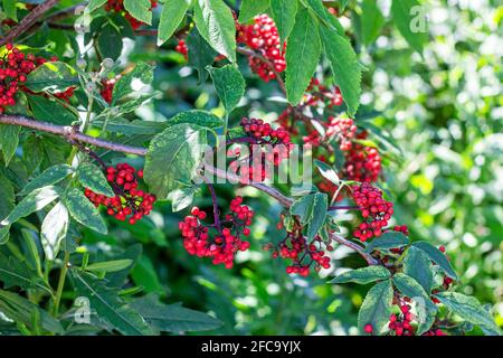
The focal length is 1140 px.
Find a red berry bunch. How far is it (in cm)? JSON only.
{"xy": [221, 236], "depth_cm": 77.8}
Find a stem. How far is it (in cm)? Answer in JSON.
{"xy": [60, 284], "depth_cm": 89.4}
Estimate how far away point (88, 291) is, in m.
0.866
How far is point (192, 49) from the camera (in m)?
0.901
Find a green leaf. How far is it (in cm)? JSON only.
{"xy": [302, 55], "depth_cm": 77.4}
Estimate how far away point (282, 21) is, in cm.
74.8
